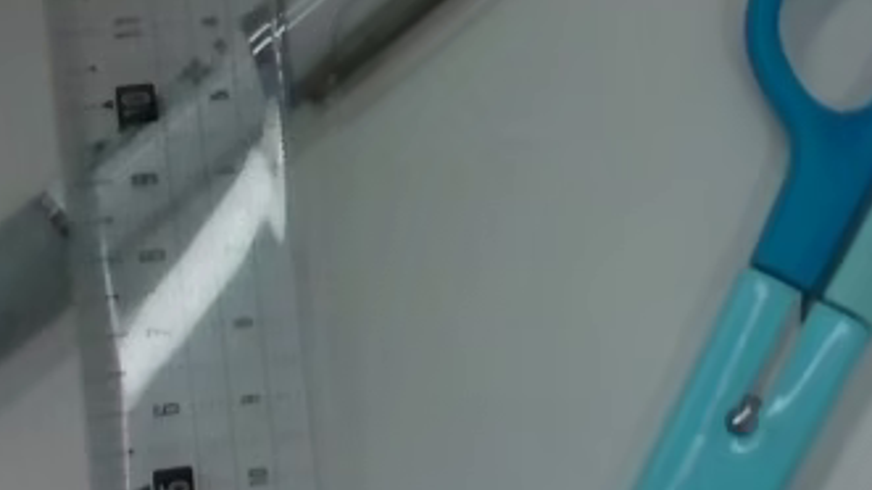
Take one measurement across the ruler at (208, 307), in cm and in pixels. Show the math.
Real size ~ 2.8 cm
Edge pixels: (79, 319), (297, 300)
Size in pixels = sqrt((297 - 79)**2 + (319 - 300)**2) = 219 px
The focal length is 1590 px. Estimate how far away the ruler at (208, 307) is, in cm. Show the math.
Distance = focal length * real size / size in pixels = 1590 * 2.8 / 219 = 20.3 cm
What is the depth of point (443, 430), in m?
0.21
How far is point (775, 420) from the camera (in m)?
0.20
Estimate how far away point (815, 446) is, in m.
0.20
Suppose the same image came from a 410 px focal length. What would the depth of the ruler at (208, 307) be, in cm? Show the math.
Distance = focal length * real size / size in pixels = 410 * 2.8 / 219 = 5.2 cm
